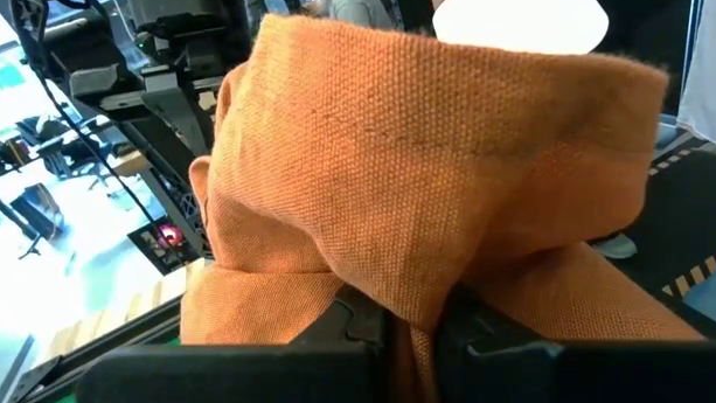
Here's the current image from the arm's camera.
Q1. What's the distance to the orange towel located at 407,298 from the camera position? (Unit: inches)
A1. 2.9 inches

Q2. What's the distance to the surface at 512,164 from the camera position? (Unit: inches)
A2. 2.7 inches

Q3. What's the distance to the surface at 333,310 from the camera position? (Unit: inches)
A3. 2.8 inches

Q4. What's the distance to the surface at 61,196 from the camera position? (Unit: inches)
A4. 134.4 inches

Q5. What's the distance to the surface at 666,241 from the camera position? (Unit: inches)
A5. 50.2 inches

